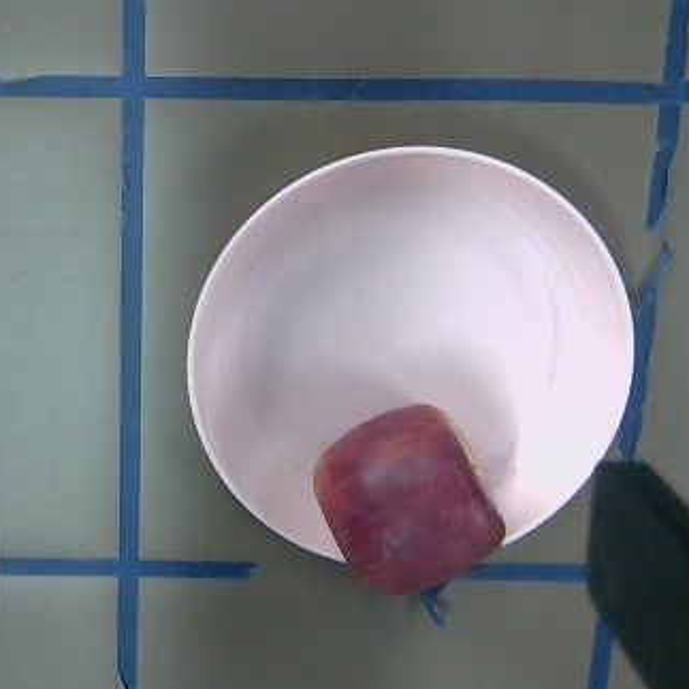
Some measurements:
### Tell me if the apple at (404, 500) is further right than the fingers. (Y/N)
Y

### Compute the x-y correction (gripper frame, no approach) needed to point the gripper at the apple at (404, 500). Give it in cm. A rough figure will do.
right by 6 cm; down by 12 cm

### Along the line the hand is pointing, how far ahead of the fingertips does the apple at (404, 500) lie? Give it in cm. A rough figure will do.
24 cm

